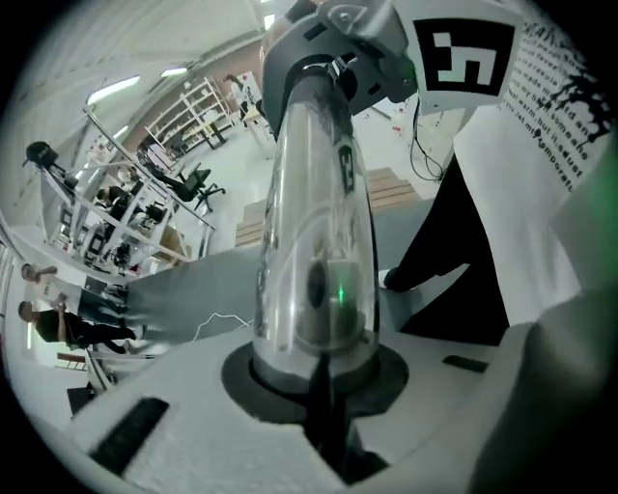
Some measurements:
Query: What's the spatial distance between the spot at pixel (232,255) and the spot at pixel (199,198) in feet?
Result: 5.4ft
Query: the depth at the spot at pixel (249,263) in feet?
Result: 3.5ft
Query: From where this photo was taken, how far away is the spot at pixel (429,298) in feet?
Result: 2.4ft
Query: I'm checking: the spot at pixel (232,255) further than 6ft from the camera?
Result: no
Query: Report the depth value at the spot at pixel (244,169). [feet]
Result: 7.4ft
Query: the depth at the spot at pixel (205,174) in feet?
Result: 5.5ft
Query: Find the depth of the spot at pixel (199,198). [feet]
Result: 6.5ft
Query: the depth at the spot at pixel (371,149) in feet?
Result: 5.8ft
